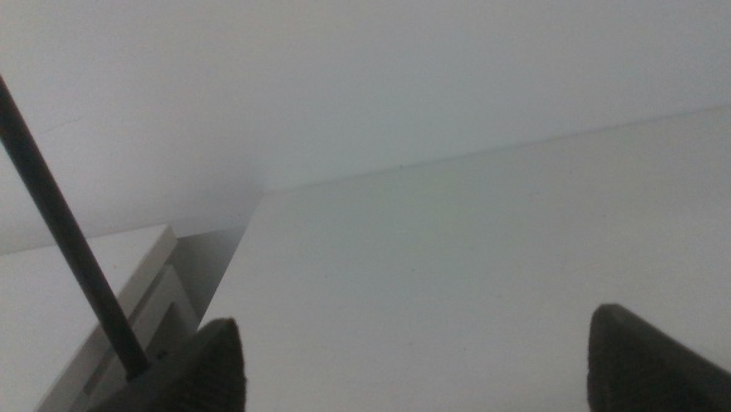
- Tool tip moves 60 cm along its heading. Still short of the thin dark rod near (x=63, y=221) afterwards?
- nope
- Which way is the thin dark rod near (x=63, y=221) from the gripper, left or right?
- left
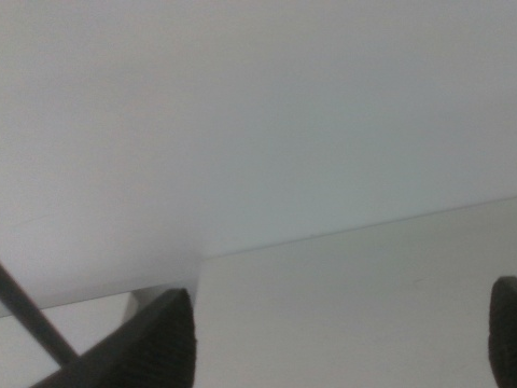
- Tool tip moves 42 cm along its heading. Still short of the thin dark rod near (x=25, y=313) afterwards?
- nope
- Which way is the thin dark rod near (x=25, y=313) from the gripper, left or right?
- left
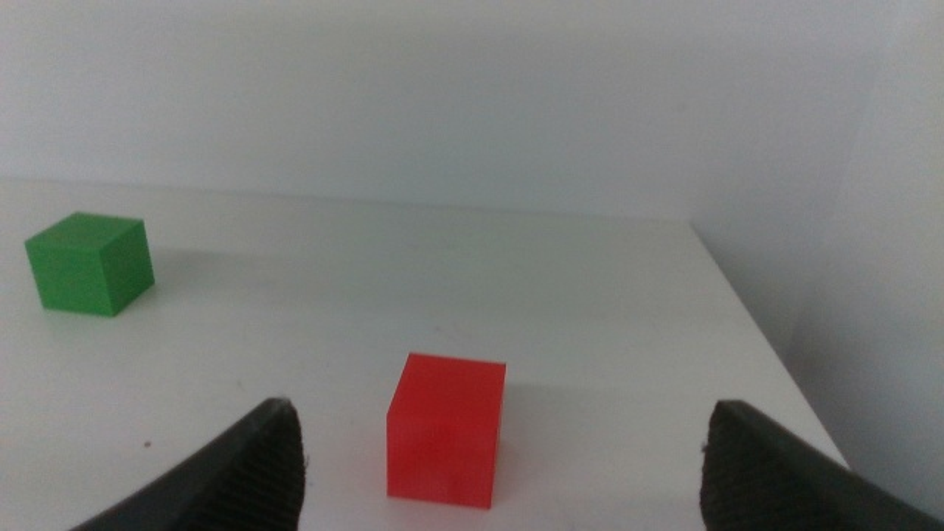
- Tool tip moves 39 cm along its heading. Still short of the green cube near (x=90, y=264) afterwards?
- nope
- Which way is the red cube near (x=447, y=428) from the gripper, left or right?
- left
